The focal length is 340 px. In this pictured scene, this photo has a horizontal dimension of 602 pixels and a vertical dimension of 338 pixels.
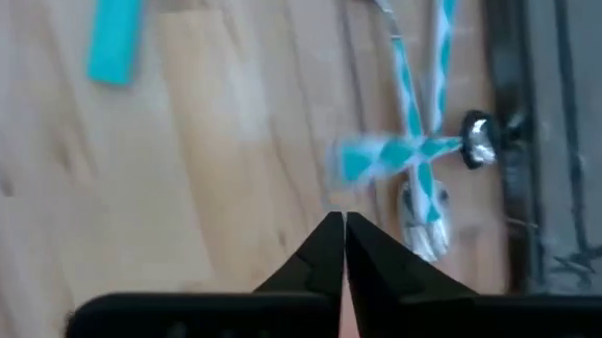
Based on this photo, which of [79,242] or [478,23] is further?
[478,23]

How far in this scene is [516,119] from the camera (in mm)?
245

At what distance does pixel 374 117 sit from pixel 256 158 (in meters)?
0.082

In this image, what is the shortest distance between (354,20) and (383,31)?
0.022 metres

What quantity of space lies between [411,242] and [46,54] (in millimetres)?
236

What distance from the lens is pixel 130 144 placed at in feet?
0.590

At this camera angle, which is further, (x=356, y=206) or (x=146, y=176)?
(x=356, y=206)

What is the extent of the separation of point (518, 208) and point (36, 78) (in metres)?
0.320

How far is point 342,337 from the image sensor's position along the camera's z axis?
0.228 m

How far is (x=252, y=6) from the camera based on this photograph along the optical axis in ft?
0.630

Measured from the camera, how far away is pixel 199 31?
0.607ft

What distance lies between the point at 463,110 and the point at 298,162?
130 mm

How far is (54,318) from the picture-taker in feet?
0.578

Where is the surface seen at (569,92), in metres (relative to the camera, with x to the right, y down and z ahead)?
(0.214, -0.061, 0.258)

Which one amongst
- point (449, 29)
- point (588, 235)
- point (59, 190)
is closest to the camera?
point (59, 190)

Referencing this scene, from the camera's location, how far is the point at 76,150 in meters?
0.173

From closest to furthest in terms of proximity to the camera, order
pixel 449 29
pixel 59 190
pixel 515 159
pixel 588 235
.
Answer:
pixel 59 190 < pixel 449 29 < pixel 515 159 < pixel 588 235

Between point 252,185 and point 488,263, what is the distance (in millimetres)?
199

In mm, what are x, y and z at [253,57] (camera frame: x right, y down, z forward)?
(-27, -64, 195)

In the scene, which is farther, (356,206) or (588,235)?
(588,235)

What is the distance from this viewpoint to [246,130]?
19.7cm

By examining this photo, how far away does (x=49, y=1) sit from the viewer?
16.4cm

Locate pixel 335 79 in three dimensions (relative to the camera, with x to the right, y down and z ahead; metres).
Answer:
(0.022, -0.056, 0.211)
